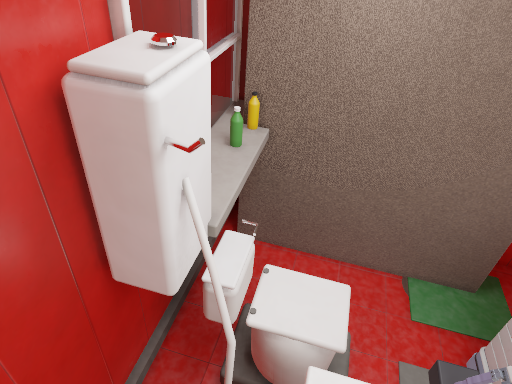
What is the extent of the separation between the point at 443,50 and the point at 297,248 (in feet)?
5.144

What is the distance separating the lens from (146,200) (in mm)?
1007

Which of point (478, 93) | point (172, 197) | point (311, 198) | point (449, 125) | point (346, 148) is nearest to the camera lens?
point (172, 197)

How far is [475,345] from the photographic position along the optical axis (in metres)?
2.158

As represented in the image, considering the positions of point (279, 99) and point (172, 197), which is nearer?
point (172, 197)

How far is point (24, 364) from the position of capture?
1042mm

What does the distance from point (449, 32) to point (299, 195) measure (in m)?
1.209

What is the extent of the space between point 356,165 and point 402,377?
3.944 ft

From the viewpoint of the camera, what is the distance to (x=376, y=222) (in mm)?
2329

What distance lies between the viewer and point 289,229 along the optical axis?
256.7 cm

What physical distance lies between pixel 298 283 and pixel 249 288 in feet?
2.333

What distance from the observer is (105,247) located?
119.7 centimetres

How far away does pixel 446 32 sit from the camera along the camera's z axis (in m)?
1.622

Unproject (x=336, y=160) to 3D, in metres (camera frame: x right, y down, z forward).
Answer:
(0.483, -0.189, 2.146)

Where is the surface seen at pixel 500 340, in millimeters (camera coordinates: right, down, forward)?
(1212, 736, 1773)

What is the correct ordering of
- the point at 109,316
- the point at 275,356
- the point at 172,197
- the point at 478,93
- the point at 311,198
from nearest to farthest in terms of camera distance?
the point at 172,197 → the point at 109,316 → the point at 275,356 → the point at 478,93 → the point at 311,198

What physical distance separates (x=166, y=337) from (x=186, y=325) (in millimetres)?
130

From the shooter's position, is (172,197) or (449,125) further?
(449,125)

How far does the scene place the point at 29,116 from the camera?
868mm

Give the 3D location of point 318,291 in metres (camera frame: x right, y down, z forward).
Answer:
(0.298, 0.474, 1.703)

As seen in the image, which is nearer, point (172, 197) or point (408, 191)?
point (172, 197)

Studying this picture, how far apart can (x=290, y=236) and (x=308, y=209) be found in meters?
0.297

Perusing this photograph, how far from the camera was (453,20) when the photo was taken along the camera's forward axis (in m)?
1.589
